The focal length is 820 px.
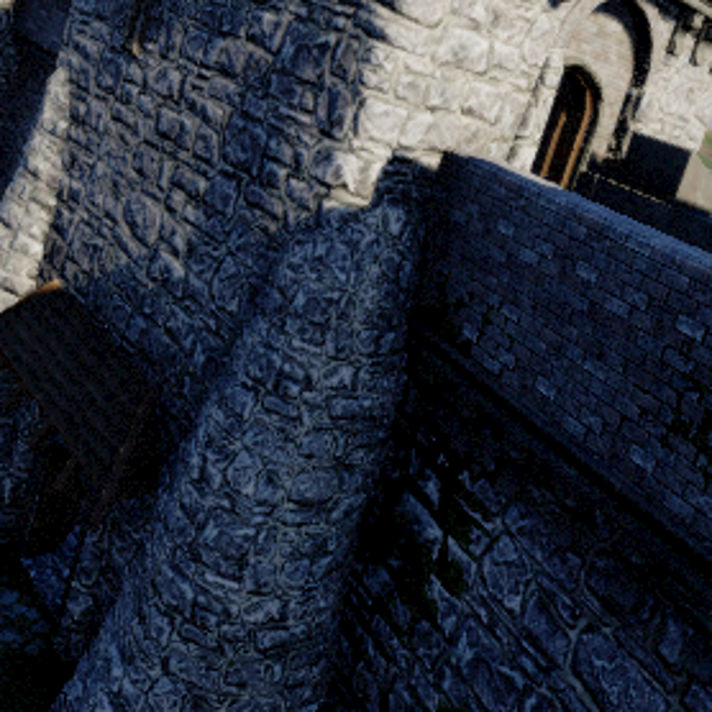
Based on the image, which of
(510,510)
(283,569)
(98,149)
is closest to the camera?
(510,510)

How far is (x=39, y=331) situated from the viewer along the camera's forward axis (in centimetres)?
1610

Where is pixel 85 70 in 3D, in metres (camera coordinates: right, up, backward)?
(-5.36, 5.70, -16.03)

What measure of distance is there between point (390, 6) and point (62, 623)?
12.1m

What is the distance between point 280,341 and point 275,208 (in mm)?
1954

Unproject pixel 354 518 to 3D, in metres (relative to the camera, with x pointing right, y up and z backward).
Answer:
(0.04, -2.29, -13.19)

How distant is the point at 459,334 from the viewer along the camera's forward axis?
1121cm

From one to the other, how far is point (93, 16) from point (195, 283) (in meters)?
6.59

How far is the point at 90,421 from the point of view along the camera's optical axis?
1436 cm

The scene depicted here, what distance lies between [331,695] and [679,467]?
797cm

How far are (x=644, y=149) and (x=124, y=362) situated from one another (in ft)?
31.7

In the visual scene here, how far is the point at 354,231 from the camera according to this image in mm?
11058

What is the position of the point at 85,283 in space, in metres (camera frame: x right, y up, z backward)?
(-5.02, 1.50, -16.02)

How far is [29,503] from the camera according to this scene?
57.5 feet

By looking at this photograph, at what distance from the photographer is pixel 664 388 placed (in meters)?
8.56

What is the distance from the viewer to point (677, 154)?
1304 centimetres

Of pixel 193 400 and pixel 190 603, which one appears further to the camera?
pixel 193 400

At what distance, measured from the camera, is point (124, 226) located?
15.0 m

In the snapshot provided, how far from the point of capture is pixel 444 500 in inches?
480

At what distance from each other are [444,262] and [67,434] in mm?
7028

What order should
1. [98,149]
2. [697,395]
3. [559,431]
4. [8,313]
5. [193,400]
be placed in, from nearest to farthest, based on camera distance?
[697,395] → [559,431] → [193,400] → [98,149] → [8,313]

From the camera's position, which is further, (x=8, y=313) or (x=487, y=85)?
(x=8, y=313)

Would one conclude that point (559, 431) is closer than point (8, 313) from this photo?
Yes
